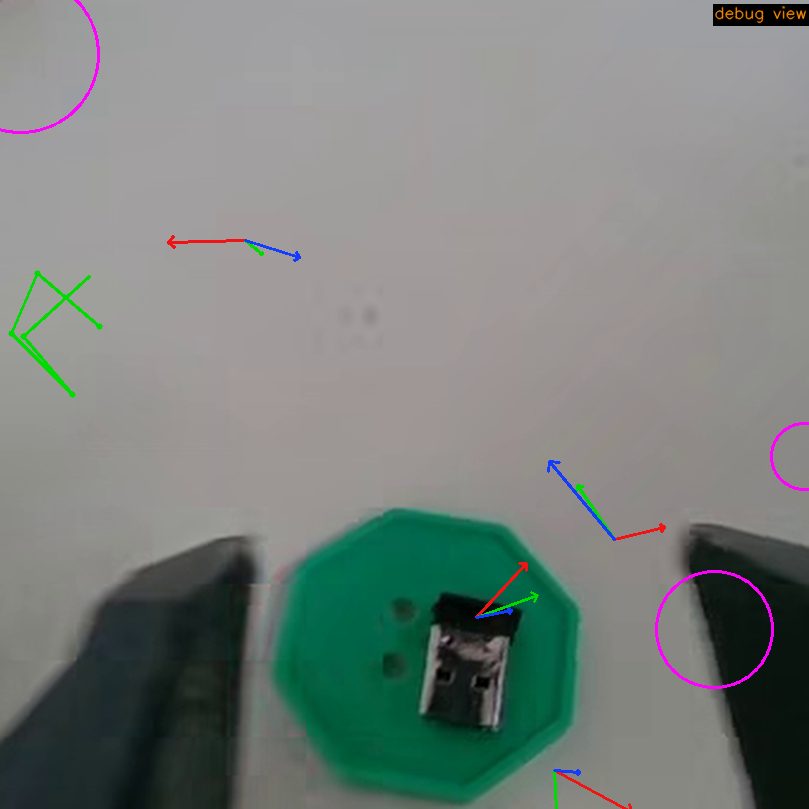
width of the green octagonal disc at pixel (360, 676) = 1.8in
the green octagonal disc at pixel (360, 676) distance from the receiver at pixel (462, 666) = 0.6in
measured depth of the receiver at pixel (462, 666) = 5.6in
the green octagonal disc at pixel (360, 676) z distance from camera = 5.7in
